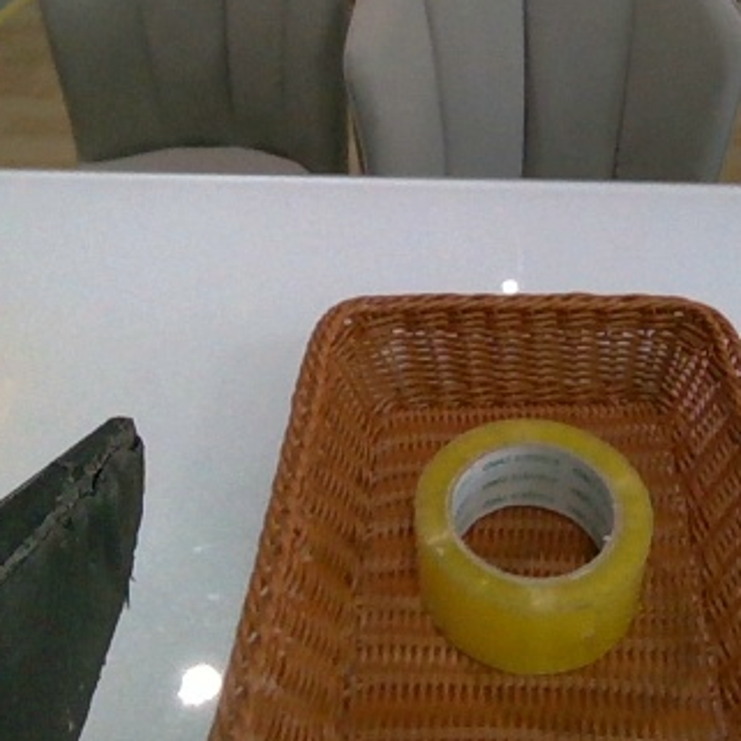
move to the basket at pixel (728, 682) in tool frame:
11.7 cm to the right, then 30.6 cm down, then 17.9 cm forward
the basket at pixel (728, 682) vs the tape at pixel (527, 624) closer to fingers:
the tape
